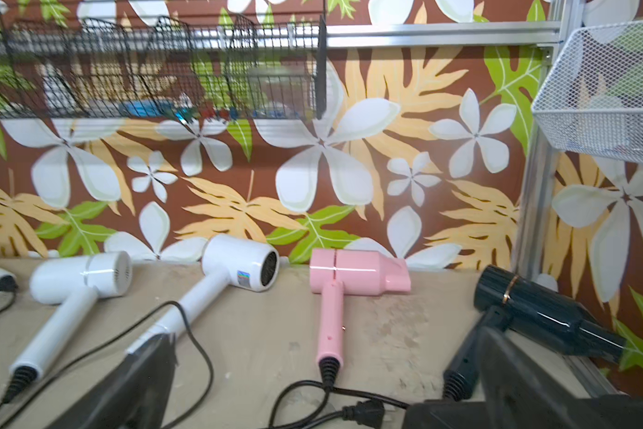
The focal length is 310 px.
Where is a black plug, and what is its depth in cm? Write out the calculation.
Position in the image: (367, 411)
Endpoints: (349, 405), (383, 418)
Apparent size = sqrt((383 - 349)^2 + (418 - 405)^2) = 36 px
Real size ≈ 3.4 cm
Depth = focal length * real size / apparent size = 310 * 3.4 / 36 = 29.3 cm
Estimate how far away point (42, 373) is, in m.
0.358
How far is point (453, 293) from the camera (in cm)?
50.8
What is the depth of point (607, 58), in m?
0.313
